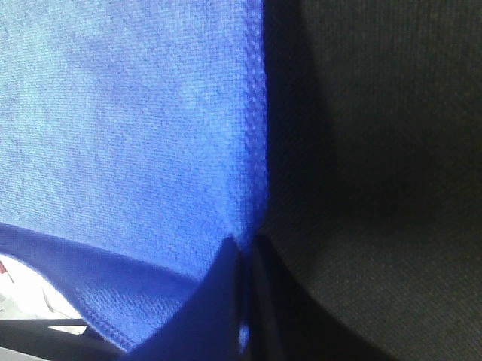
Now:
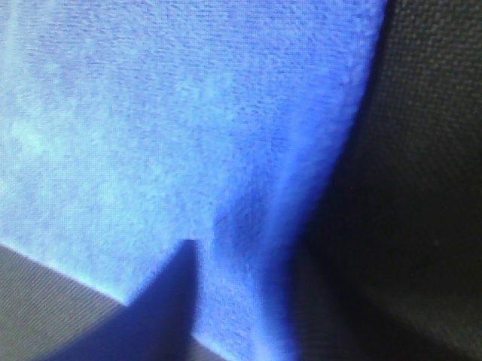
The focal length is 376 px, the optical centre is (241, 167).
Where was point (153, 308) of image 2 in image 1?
on the gripper
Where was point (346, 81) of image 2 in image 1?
moved
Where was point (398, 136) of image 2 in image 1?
moved
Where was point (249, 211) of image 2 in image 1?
moved
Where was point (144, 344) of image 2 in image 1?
on the gripper
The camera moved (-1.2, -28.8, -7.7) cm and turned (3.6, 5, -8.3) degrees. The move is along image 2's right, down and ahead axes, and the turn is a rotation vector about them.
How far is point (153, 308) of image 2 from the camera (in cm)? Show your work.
Match in image 1: it moves with the camera, so can't triangulate
Estimated depth: about 7.8 cm
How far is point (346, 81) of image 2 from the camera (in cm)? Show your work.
Match in image 1: it moved, so can't triangulate
Estimated depth: about 9.9 cm
